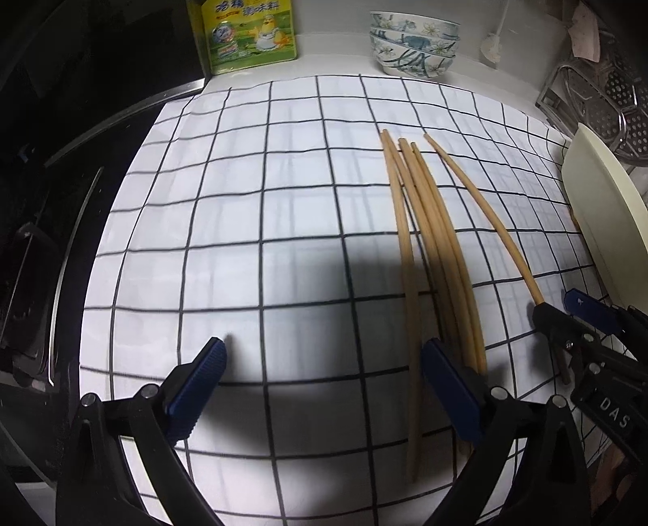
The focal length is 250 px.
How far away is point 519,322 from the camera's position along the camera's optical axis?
12.3 cm

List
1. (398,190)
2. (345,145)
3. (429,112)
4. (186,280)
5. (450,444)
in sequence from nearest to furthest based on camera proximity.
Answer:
(450,444)
(186,280)
(398,190)
(345,145)
(429,112)

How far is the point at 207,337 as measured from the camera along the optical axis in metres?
0.117

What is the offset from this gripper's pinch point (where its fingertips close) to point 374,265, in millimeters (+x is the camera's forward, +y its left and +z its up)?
(6, -29, 38)

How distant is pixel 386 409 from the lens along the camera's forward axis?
10.6cm

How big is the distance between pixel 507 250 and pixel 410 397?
0.126 meters

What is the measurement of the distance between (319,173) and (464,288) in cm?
12.1

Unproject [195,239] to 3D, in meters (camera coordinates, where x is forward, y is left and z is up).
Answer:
(0.139, 0.080, 0.020)

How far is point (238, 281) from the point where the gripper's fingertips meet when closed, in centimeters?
5.5

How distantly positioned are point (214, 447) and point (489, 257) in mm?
201

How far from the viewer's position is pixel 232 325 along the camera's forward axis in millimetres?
121

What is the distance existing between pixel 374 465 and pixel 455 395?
0.059m

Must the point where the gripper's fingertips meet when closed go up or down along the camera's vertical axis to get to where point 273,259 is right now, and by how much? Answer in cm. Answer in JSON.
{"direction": "up", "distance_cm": 4.1}

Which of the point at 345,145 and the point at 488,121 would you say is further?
the point at 488,121

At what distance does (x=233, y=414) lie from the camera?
0.102 meters

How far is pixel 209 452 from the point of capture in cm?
9.2

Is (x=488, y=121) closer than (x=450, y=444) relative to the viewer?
No

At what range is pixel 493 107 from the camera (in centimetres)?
20.5

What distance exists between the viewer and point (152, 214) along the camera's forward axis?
144mm

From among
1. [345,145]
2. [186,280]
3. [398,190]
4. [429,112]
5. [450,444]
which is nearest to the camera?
[450,444]

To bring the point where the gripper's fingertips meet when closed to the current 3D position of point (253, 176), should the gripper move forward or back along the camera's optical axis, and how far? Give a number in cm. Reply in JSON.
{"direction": "forward", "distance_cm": 3.0}

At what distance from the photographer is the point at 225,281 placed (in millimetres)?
130

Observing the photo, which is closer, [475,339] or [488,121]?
[475,339]

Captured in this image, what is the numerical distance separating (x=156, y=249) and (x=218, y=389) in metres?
0.095

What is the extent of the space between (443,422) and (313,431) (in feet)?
0.224

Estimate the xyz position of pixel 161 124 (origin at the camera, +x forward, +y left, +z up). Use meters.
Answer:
(0.182, 0.167, 0.152)

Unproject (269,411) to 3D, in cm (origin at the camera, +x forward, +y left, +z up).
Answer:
(10.5, 2.6, -6.8)
